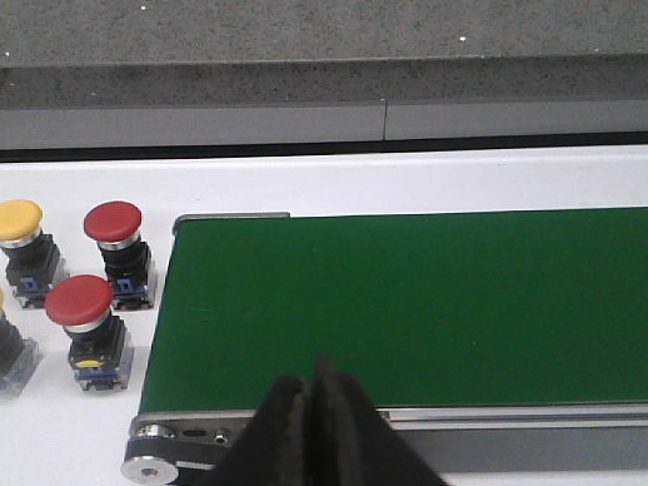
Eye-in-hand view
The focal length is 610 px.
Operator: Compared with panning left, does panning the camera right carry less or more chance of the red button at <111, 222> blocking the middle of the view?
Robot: less
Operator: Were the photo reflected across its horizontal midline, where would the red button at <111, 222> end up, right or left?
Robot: left
